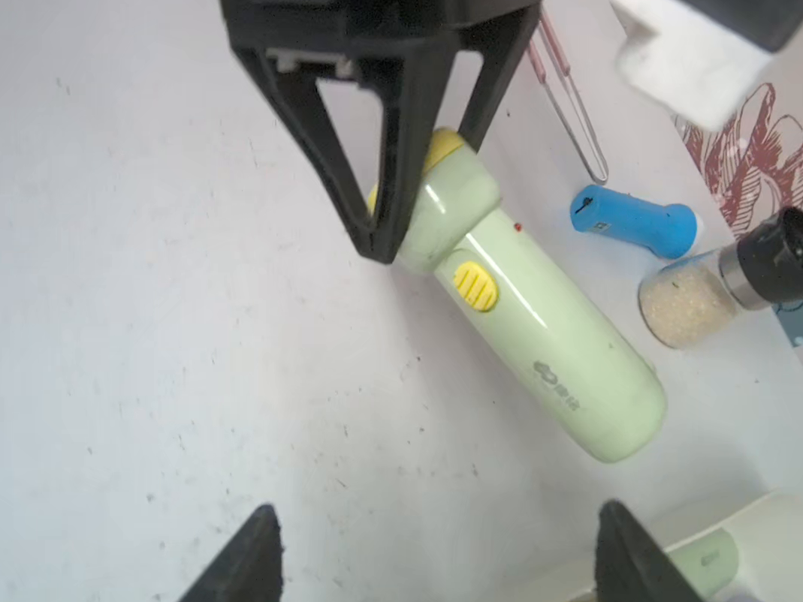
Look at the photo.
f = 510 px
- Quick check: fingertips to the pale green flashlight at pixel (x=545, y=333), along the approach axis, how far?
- about 7.4 centimeters
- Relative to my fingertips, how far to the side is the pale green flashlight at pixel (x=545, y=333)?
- 3.3 centimeters right
